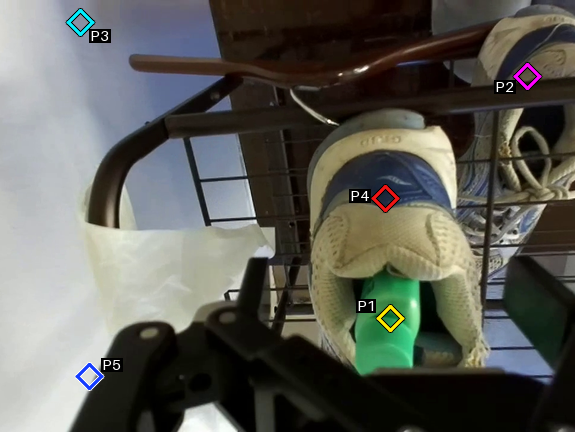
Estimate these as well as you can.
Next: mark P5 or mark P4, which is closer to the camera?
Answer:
Mark P4
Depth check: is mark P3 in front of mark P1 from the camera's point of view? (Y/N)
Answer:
N
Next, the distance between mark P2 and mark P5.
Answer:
Around 0.671 m
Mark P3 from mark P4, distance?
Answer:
Around 0.661 m
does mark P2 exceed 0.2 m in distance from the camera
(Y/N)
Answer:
Y
